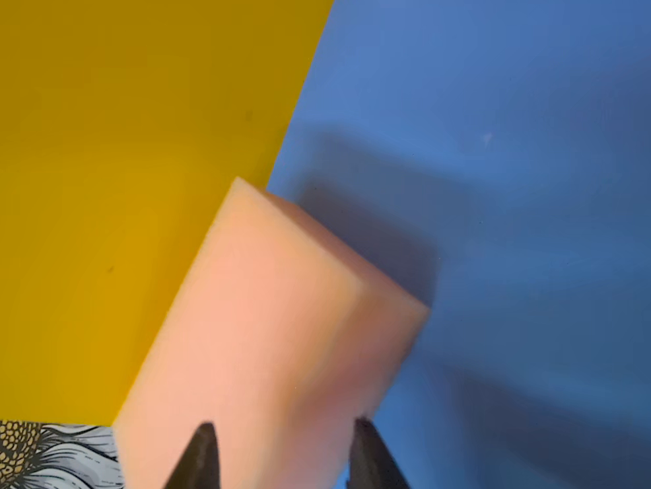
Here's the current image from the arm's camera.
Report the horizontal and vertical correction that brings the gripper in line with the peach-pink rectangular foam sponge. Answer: Right by 0.003 m, up by 0.005 m.
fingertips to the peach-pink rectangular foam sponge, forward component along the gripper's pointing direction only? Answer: About 0.026 m.
